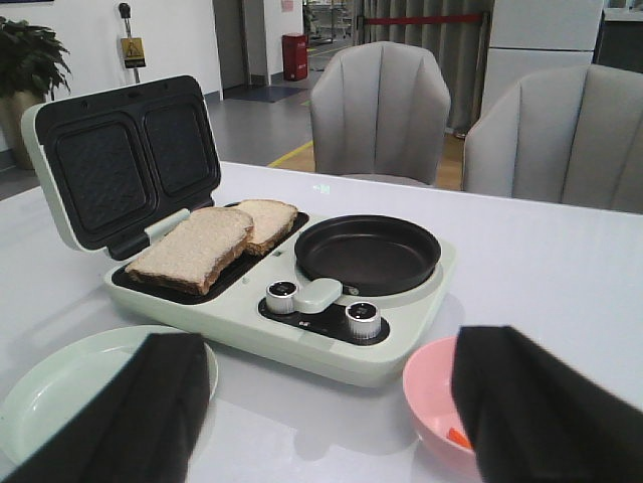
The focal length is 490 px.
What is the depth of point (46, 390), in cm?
47.0
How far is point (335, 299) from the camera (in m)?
0.45
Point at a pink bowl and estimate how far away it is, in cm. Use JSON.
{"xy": [431, 390], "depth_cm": 42.3}
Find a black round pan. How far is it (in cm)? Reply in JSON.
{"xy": [369, 253], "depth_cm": 59.0}
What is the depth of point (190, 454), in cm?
9.4
